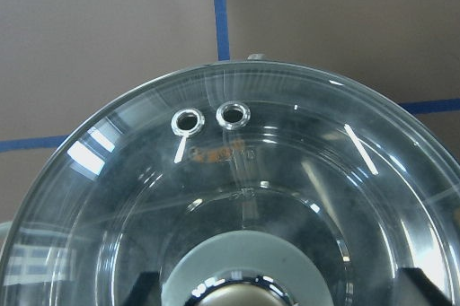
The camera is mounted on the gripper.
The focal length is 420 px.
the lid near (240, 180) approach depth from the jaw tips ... 3.9 inches
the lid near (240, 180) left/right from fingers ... left: 0.6 inches
